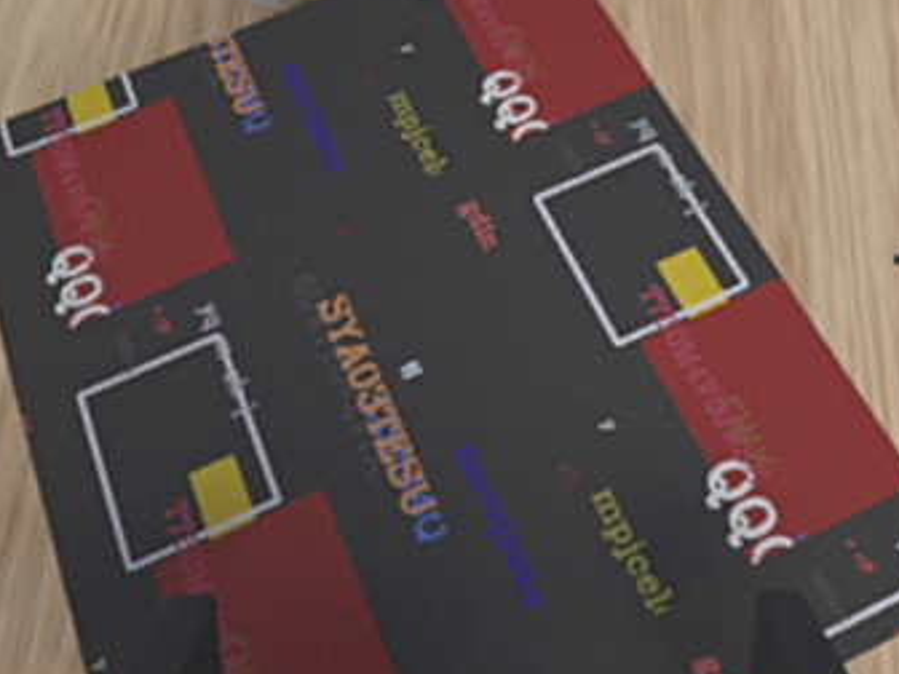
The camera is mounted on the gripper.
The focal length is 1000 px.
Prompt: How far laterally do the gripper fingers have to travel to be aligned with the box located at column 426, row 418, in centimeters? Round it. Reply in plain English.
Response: From here, 1 centimeter left.

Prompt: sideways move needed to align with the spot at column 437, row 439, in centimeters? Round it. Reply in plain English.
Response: Around 1 centimeter left.

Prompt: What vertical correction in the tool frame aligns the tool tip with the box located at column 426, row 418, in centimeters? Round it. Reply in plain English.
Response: Move 1 centimeter up.

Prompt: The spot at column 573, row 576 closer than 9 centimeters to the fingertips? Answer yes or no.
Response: yes

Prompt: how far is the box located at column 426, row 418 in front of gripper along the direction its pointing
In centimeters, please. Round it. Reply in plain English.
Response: 5 centimeters in the pointing direction.

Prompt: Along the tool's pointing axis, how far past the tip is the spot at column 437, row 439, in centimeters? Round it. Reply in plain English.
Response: About 5 centimeters, forward only.

